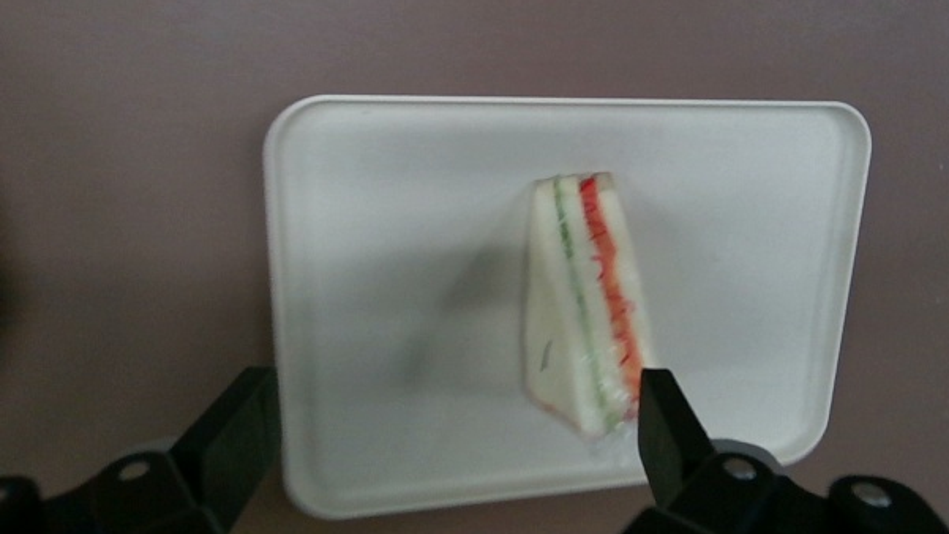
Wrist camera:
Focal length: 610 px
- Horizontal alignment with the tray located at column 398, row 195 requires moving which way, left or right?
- left
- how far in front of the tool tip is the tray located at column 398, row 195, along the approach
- 196 millimeters
